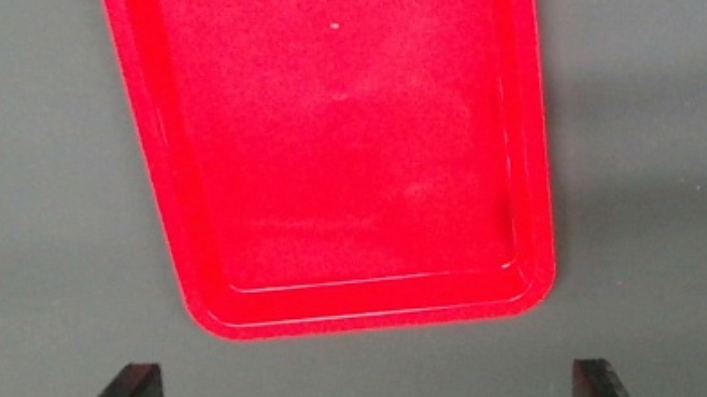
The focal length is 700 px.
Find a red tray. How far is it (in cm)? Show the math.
Location: (329, 64)
Opposite edges: (130, 103), (539, 52)
Span in the image = √((539 - 130)² + (103 - 52)²) = 412 px
Physical span ≈ 26.7 cm
Depth = focal length · physical span / span in the image = 700 · 26.7 / 412 = 45.4 cm
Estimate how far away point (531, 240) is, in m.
0.484
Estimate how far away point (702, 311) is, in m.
0.517
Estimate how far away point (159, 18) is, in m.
0.458
